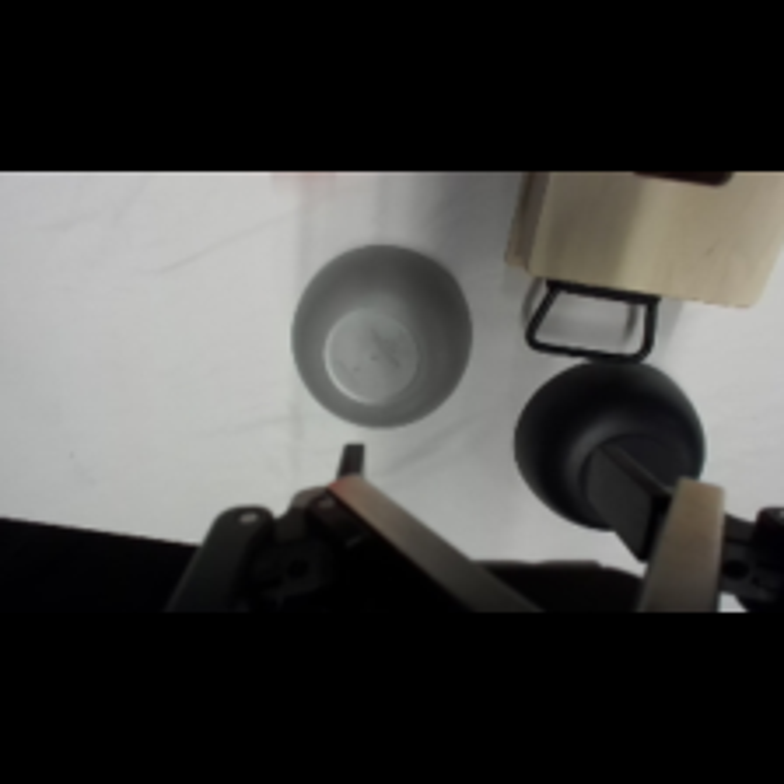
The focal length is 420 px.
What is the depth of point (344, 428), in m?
0.455
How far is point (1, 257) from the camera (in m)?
0.418
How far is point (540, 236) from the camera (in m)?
0.283
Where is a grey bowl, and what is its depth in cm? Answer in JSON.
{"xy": [383, 337], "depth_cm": 35.5}
